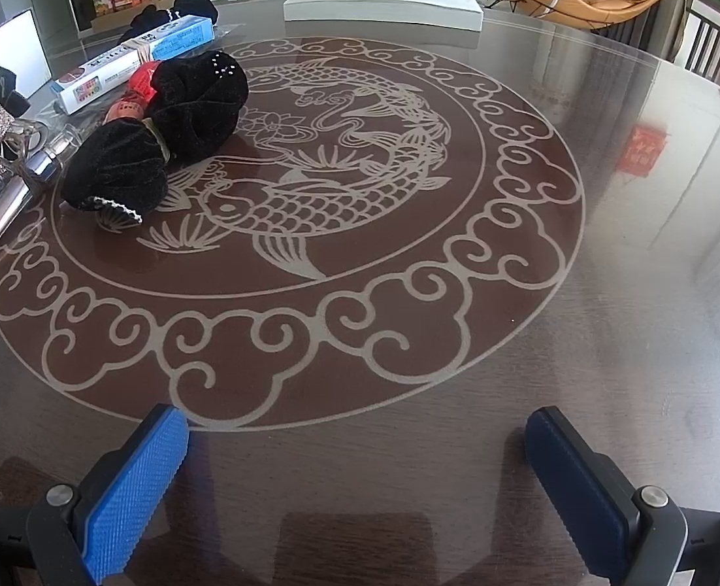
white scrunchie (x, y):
not found
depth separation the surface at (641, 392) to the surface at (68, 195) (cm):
2.6
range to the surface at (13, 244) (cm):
15.9
